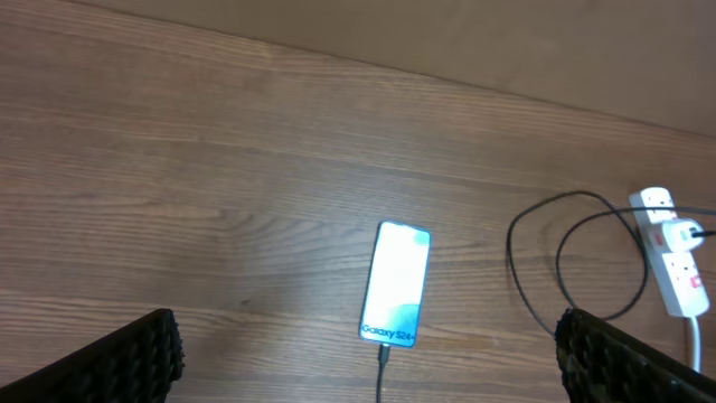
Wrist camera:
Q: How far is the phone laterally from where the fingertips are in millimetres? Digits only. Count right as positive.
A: 53
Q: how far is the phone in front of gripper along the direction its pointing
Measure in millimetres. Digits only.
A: 333
